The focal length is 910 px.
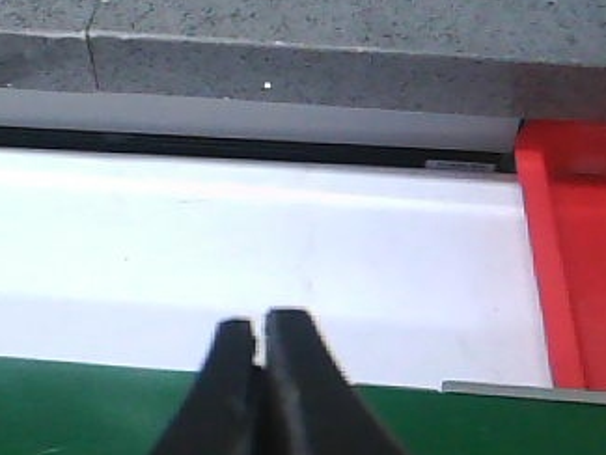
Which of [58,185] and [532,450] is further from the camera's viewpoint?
[58,185]

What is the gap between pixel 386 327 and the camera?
1.470 feet

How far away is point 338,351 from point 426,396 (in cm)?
9.7

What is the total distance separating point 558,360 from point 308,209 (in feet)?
0.51

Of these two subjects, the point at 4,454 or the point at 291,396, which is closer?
the point at 291,396

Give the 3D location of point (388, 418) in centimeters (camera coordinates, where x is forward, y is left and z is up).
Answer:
(34.1, -3.1, -6.9)

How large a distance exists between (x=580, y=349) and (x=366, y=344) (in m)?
0.10

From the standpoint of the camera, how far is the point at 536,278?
17.26 inches

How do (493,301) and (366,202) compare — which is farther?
(366,202)

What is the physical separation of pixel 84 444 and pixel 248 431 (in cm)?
26.4

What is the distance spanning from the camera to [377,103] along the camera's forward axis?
18.24 inches

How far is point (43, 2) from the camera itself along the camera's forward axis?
0.46 m

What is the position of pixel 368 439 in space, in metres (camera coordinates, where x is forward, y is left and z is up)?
(0.085, -0.006, -0.019)

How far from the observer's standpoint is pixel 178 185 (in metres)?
0.51

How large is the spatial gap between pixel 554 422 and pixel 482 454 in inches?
1.18

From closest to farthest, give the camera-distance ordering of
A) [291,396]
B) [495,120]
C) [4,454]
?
[291,396], [4,454], [495,120]

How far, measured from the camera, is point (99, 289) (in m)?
0.46

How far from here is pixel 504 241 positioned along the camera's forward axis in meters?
0.48

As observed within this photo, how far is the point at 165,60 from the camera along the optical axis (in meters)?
0.45

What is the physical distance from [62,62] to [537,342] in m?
0.27

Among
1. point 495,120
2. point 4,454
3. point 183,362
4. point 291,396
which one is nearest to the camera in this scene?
point 291,396

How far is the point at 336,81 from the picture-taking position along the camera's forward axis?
0.45 m

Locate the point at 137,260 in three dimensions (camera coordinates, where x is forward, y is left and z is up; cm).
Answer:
(47.3, 8.6, -1.7)
